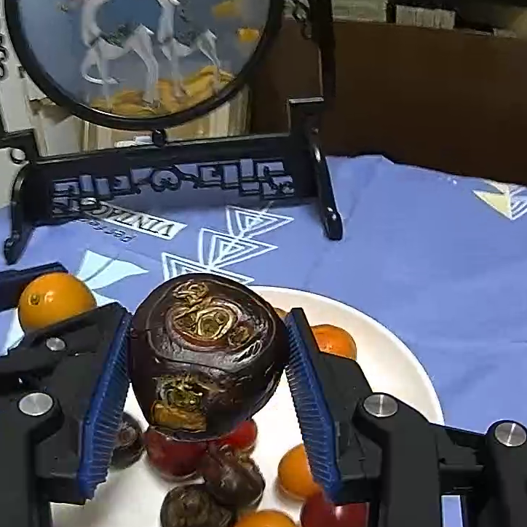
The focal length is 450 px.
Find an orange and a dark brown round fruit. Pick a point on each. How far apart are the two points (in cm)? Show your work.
Orange: at (55, 299), depth: about 17.7 cm
Dark brown round fruit: at (207, 354), depth: about 10.0 cm
Difference across the image: about 6.4 cm
Depth difference = 17.7 - 10.0 = 7.7 cm
Distance = sqrt(difference across the image^2 + depth difference^2) = sqrt(6.4^2 + 7.7^2) = 10.0 cm
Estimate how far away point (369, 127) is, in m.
1.125
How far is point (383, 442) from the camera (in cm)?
6.6
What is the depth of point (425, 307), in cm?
35.3
